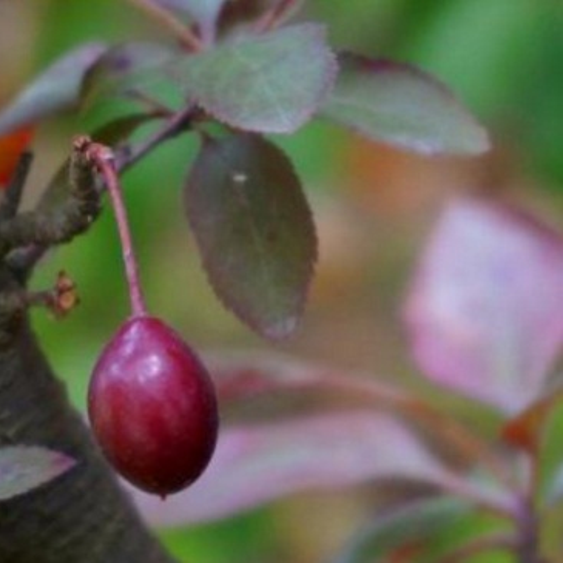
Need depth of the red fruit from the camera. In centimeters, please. Approx. 31.1cm
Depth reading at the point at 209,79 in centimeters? Approx. 33.8cm
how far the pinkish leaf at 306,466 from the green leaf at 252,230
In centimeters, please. Approx. 9.0cm
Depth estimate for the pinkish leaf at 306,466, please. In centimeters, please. Approx. 43.4cm
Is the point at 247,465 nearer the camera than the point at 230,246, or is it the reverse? The point at 230,246
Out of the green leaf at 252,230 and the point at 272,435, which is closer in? The green leaf at 252,230
